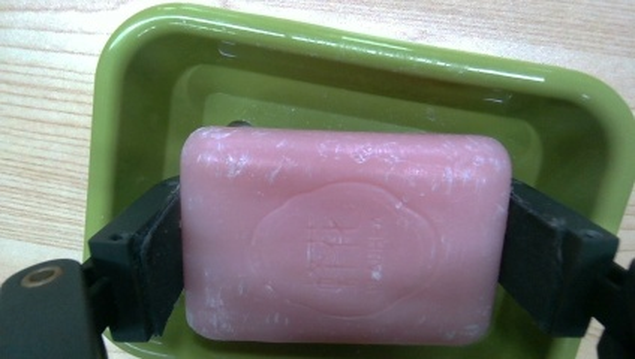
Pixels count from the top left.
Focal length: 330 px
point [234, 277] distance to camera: 7 centimetres
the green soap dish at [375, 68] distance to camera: 7 centimetres
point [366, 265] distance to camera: 7 centimetres
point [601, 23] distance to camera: 10 centimetres
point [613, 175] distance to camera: 7 centimetres
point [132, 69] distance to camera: 7 centimetres
